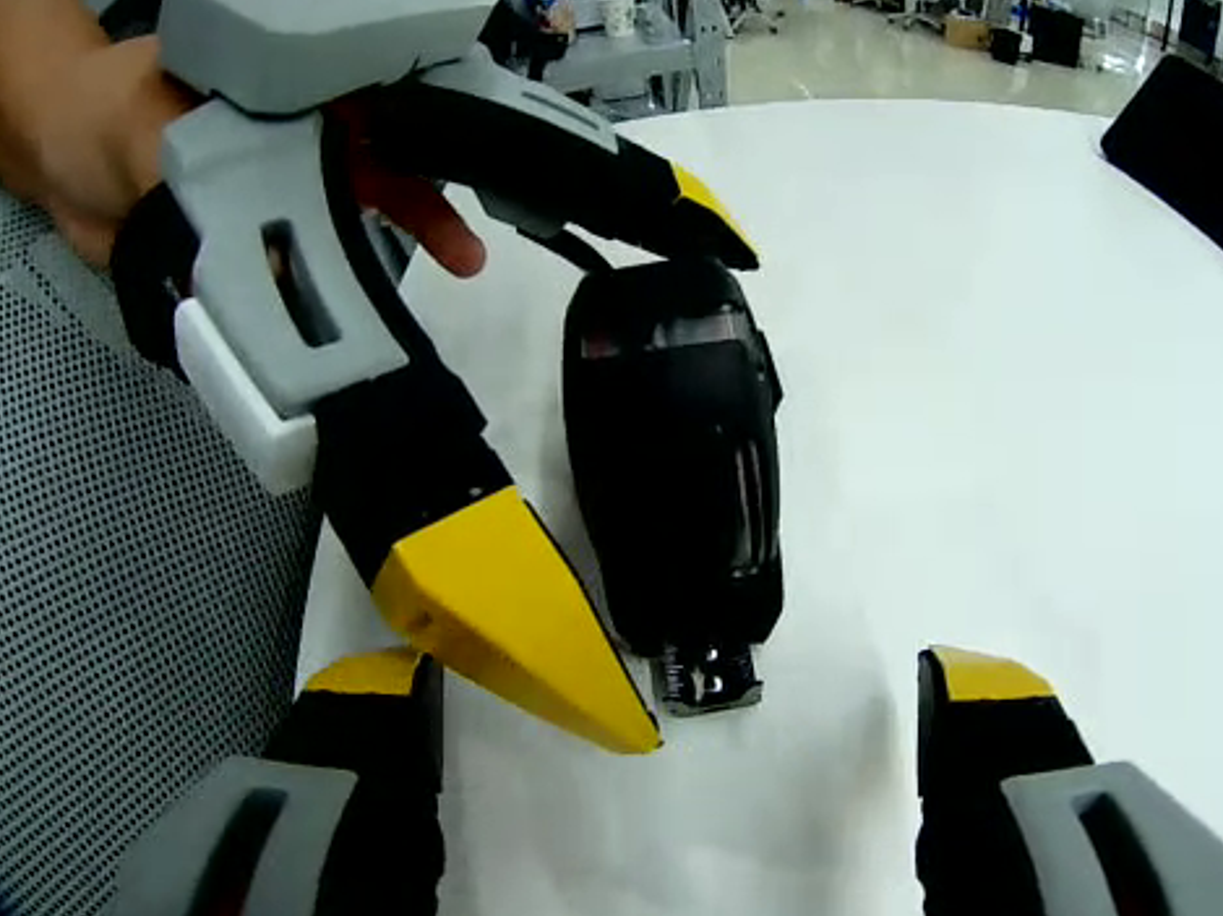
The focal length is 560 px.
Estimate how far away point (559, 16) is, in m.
0.843
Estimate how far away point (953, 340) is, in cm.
21.7
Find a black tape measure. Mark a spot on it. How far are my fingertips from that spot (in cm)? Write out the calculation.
Where the fingertips would meet: at (678, 649), depth ~ 12.5 cm
Black tape measure: at (674, 463), depth ~ 10.7 cm
Ahead = object depth - fingertip depth = 10.7 - 12.5 = -1.8 cm
Right of the fingertips ~ -0.2 cm
Down from the fingertips ~ -4.9 cm
Total distance = sqrt(ahead**2 + right**2 + down**2) = sqrt((-1.8)**2 + (-0.2)**2 + (-4.9)**2) = 5.2 cm
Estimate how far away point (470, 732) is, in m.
0.134
